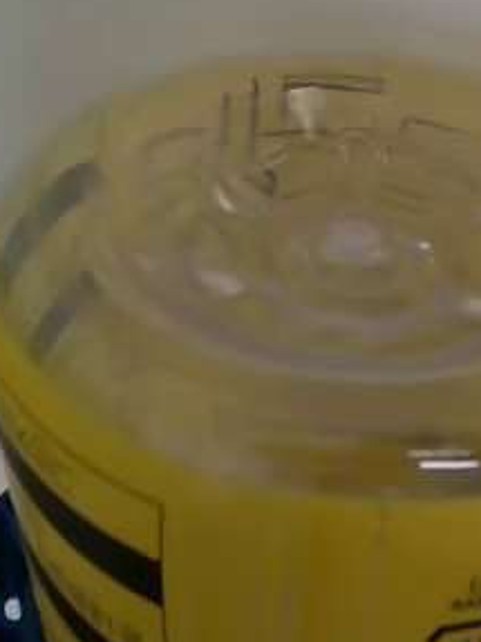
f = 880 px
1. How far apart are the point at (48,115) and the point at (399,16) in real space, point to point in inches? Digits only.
2.0
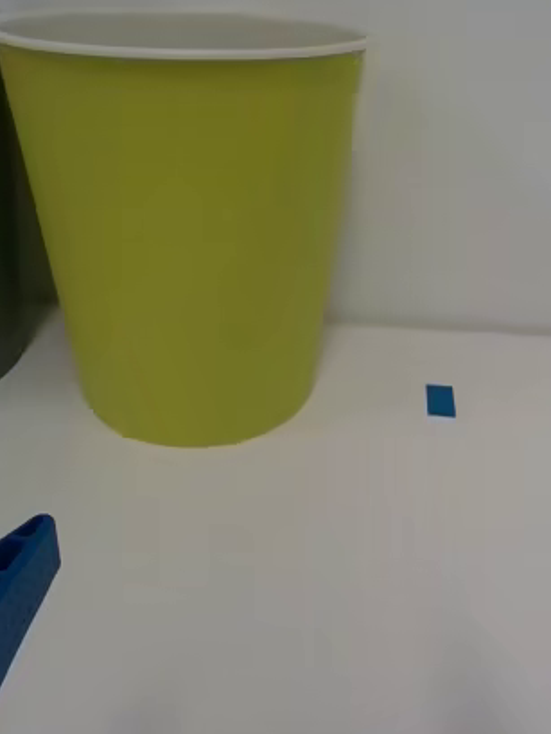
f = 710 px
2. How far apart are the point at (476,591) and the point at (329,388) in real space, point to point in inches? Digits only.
7.3
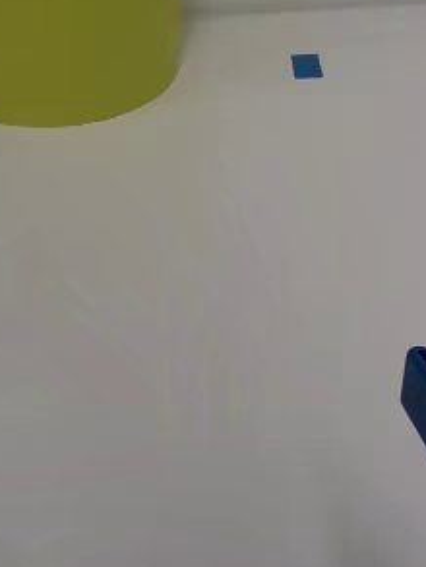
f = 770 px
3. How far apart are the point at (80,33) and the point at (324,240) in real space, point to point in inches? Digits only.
7.3
